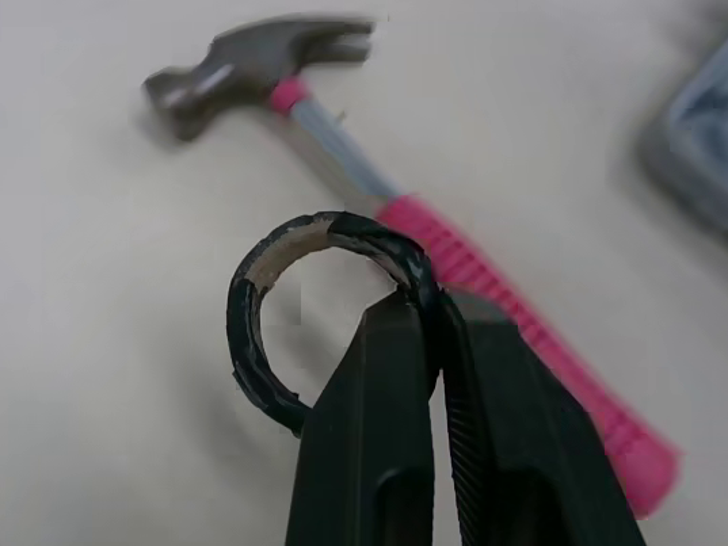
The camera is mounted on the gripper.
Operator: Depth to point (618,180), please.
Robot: ~183 mm
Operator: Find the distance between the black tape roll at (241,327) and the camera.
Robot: ~93 mm
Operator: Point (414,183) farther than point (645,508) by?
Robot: ~56 mm
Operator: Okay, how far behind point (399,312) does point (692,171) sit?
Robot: ~89 mm
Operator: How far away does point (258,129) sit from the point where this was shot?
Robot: ~184 mm
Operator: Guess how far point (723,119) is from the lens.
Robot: ~182 mm
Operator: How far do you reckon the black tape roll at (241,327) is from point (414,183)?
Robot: ~104 mm
